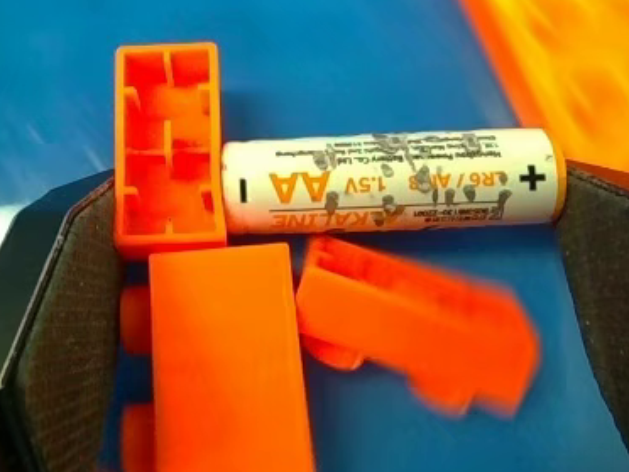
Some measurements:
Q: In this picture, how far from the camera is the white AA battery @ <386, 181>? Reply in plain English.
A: Estimated at 0.100 metres.
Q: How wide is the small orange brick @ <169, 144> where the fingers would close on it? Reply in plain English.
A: Close to 0.015 metres.
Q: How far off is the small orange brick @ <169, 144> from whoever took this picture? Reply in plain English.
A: It's about 0.097 metres away.
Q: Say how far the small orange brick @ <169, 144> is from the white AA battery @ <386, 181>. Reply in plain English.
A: approx 0.033 metres
